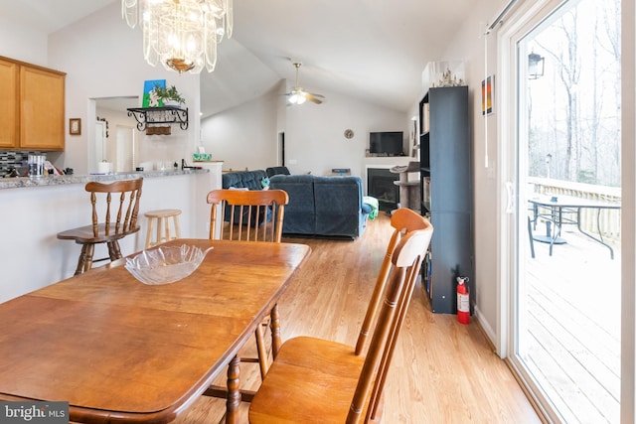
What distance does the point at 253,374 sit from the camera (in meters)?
1.85

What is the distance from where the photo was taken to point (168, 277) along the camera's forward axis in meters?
1.17

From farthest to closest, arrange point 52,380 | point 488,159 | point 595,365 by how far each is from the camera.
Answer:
point 488,159 > point 595,365 > point 52,380

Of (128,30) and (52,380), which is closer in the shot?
(52,380)

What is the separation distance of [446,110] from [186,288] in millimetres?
2199

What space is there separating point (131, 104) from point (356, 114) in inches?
201

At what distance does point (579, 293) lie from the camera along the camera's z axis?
1690 millimetres

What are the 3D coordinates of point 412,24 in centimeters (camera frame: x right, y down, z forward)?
(87, -171, 320)

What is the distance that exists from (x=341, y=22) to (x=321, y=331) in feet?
10.8

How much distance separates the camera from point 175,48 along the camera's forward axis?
2.49m

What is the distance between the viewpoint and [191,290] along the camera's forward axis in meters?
1.08

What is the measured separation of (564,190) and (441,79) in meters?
1.45

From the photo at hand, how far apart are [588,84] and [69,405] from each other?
6.21ft

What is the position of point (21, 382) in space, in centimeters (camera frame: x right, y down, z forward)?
(-52, 30, 62)

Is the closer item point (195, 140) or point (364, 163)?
point (195, 140)

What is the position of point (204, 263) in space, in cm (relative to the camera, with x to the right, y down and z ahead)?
(-45, 20, 138)

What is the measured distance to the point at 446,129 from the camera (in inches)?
99.7

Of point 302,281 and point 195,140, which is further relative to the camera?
point 195,140

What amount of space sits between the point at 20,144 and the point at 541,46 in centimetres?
539

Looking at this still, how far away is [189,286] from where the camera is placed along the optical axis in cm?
112

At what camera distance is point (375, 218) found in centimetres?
733

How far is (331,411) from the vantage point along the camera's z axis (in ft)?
3.13

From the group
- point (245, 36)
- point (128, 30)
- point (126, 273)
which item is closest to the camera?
point (126, 273)
